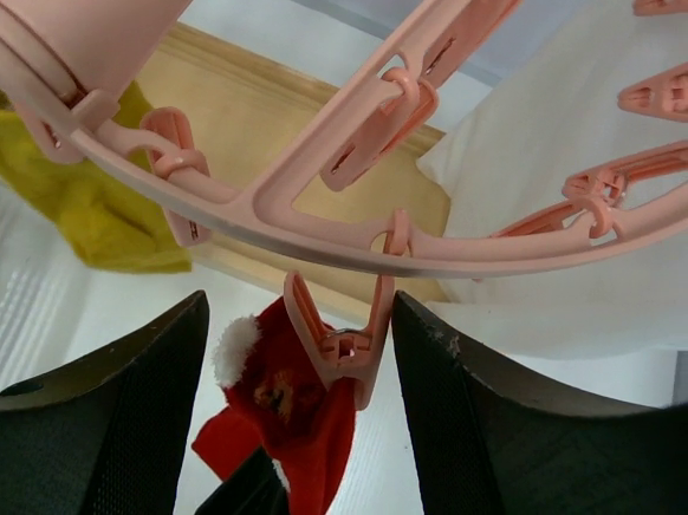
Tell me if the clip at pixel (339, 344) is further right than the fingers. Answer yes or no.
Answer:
yes
